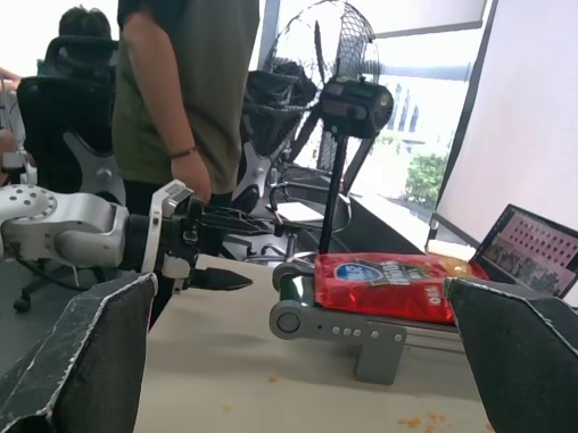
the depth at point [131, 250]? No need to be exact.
40 cm
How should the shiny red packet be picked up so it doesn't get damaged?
Gently, without squeezing hard
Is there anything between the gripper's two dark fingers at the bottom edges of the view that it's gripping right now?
No, it isn't gripping anything
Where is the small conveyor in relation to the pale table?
The small conveyor is standing on the pale table.
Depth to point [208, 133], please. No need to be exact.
99 cm
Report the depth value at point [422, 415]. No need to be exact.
42 cm
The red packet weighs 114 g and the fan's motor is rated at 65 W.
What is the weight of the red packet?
114 g
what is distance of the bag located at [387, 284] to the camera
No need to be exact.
45 cm
